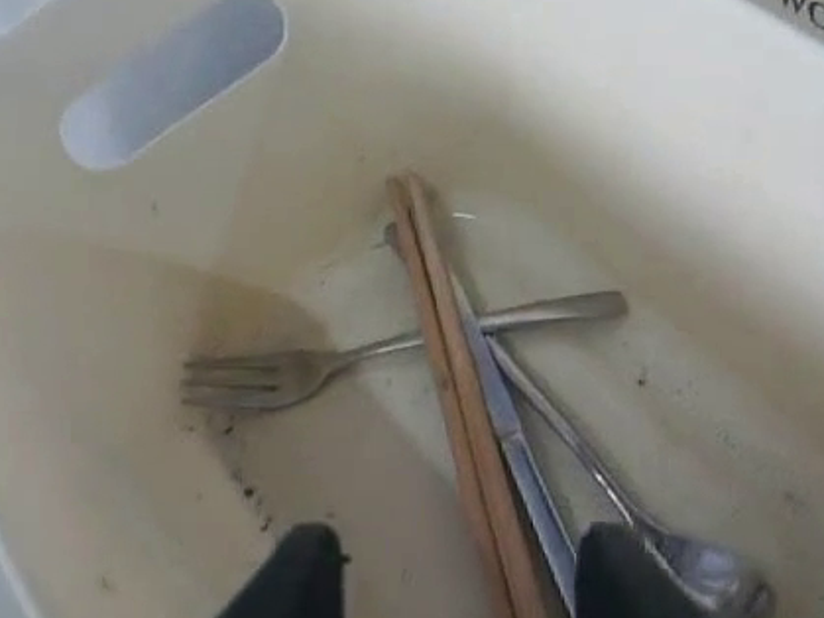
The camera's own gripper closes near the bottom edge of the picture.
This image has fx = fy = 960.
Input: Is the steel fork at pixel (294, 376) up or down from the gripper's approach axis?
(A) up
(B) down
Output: B
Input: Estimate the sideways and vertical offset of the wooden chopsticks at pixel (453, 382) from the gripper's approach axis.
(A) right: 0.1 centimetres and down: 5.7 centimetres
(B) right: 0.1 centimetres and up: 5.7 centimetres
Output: A
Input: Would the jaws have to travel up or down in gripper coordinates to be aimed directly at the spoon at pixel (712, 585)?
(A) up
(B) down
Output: B
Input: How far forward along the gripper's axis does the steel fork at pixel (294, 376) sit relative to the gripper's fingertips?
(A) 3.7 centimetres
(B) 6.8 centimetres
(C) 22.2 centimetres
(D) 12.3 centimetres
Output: C
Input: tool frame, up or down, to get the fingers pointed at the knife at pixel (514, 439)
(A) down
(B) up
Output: A
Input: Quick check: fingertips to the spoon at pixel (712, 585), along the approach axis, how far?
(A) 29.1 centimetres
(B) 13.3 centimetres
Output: B
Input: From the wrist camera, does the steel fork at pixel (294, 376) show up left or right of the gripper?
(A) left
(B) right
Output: A
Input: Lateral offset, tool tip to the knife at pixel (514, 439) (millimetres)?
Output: Right: 20 millimetres.
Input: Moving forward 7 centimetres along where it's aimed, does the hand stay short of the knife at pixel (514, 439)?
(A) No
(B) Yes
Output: B
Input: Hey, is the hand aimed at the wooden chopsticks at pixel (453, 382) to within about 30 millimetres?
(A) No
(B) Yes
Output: A
